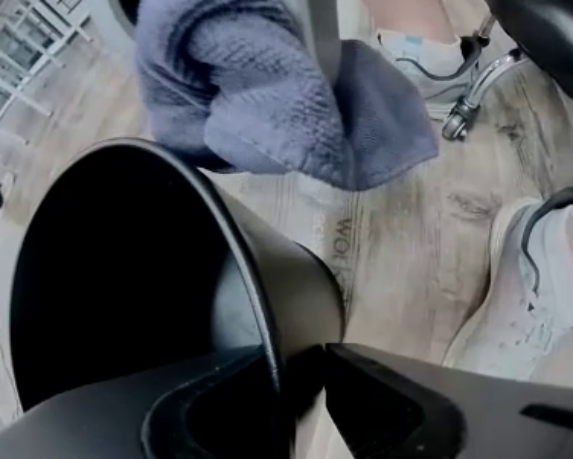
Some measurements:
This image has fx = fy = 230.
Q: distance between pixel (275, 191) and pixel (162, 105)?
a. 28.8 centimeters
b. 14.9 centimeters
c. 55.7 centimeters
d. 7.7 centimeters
a. 28.8 centimeters
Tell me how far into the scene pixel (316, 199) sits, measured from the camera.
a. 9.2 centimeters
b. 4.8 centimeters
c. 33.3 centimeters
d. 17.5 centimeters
c. 33.3 centimeters
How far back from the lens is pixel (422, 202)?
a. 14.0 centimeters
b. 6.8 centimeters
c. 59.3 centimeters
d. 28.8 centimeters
d. 28.8 centimeters
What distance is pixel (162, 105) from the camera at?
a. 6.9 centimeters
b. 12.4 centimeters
a. 6.9 centimeters
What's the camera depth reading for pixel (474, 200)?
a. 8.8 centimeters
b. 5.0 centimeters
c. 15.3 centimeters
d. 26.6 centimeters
d. 26.6 centimeters
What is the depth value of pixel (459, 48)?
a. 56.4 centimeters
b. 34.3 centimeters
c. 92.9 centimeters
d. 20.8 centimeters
d. 20.8 centimeters
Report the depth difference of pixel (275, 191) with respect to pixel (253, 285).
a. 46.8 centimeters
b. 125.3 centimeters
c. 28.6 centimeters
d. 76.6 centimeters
c. 28.6 centimeters
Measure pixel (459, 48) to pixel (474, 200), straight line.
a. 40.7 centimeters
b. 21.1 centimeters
b. 21.1 centimeters
